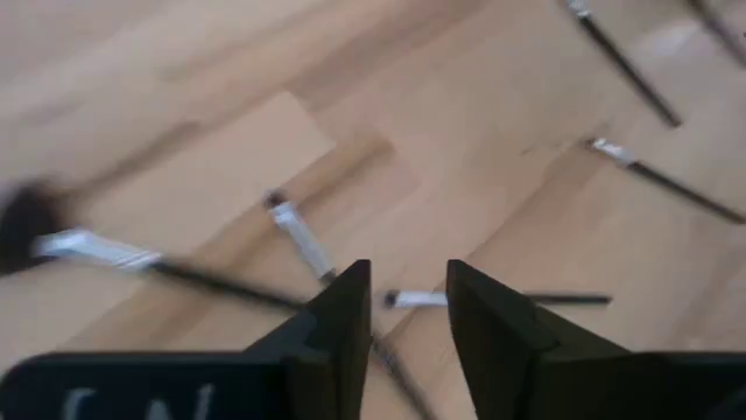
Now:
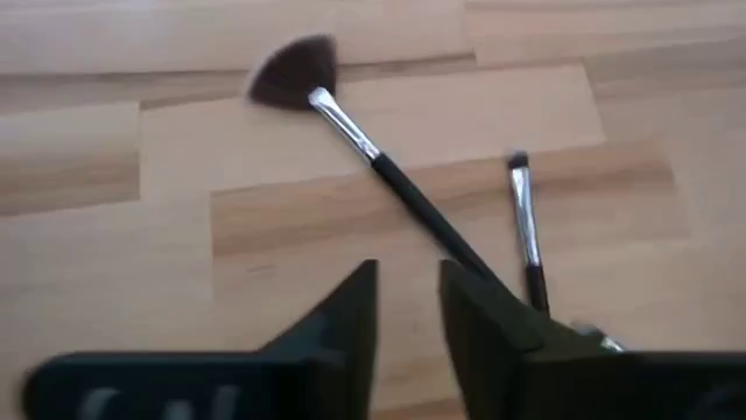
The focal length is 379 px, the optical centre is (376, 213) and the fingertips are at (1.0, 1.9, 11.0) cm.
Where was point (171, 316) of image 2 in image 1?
out of view
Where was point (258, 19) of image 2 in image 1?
out of view
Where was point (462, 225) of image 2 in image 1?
[258, 275]
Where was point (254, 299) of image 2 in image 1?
out of view
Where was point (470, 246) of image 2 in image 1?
[272, 287]
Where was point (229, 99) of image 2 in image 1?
out of view
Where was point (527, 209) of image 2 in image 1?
[302, 229]
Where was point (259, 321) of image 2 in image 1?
out of view
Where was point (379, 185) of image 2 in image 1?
[169, 284]
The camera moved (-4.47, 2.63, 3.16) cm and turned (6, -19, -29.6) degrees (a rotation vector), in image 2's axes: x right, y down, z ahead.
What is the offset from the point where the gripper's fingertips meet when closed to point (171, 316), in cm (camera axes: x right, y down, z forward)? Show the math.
In image 1: out of view, so can't triangulate
Depth by eye: about 14.3 cm
Right of the camera = (x - centre x) * depth / focal length = (171 - 376) * 14.3 / 379 = -7.7 cm
Down from the camera = (y - centre y) * depth / focal length = (316 - 213) * 14.3 / 379 = 3.9 cm
Offset = (right, down, depth) - fingertips = (-7.7, 3.9, 14.3) - (1.0, 1.9, 11.0) = (-8.7, 2.0, 3.3) cm
Would closing now pinch that exact spot? no
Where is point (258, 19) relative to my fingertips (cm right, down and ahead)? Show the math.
In image 1: out of view, so can't triangulate
Depth by eye: about 17.4 cm
Right of the camera = (x - centre x) * depth / focal length = (258 - 376) * 17.4 / 379 = -5.4 cm
Down from the camera = (y - centre y) * depth / focal length = (19 - 213) * 17.4 / 379 = -8.9 cm
Offset = (right, down, depth) - fingertips = (-5.4, -8.9, 17.4) - (1.0, 1.9, 11.0) = (-6.4, -10.8, 6.4) cm
Would closing now pinch that exact spot? no
